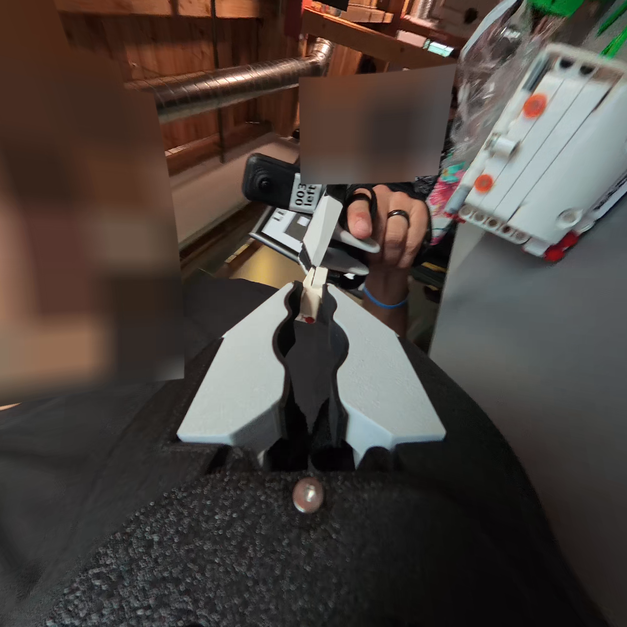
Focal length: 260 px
Nearer to camera: the surface at [194, 394], or the surface at [197, 345]? Pretty sure it's the surface at [194, 394].
What's the camera's distance to the surface at [189, 138]? About 310.6 cm from the camera.
In this image, is the surface at [215, 290] over 50 cm away from the camera? no
what is the distance from camera to the surface at [523, 329] minus the distance to the surface at [593, 370] By about 4.6 cm.
depth from camera for the surface at [179, 102] About 188.5 cm from the camera.
Between the surface at [179, 102] and the surface at [197, 345], what's the distance? Just about 236.4 cm.
